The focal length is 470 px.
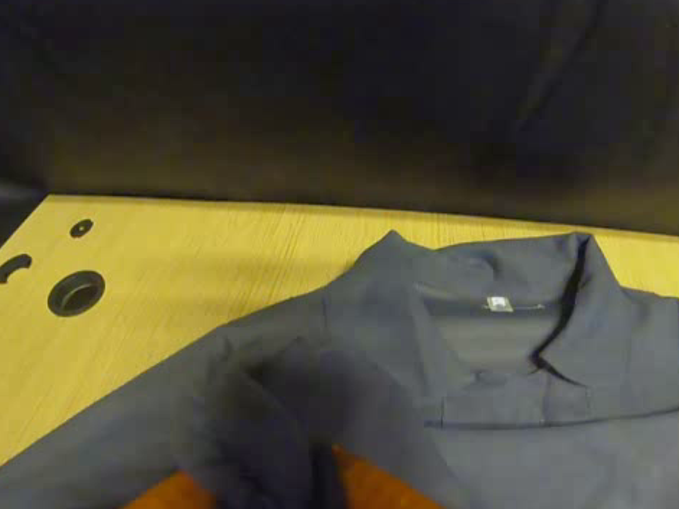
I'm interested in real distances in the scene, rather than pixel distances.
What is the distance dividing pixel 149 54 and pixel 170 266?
0.662ft

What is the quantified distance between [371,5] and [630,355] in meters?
0.293

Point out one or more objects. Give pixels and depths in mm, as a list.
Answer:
- yellow wooden table [147,247]: 387 mm
- dark grey collared shirt [567,420]: 242 mm

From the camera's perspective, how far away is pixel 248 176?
1.174 feet

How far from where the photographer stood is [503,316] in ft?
1.001

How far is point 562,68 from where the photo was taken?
219 millimetres

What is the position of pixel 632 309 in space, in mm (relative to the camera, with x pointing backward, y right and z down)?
(-297, 222, 45)

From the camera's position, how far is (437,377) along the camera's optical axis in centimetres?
27.2

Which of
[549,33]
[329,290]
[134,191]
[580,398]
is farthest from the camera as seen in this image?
[134,191]

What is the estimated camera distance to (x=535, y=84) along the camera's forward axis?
23.4cm

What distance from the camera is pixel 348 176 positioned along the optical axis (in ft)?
1.128

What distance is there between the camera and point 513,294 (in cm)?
31.8

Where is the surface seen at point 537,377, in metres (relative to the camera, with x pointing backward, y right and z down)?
(-0.269, 0.129, 0.087)

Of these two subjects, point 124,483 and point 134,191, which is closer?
point 124,483

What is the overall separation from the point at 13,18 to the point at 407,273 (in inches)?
12.88

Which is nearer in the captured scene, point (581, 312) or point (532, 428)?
point (532, 428)

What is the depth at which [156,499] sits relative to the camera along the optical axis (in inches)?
4.19

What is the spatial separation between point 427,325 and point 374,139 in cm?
14.2
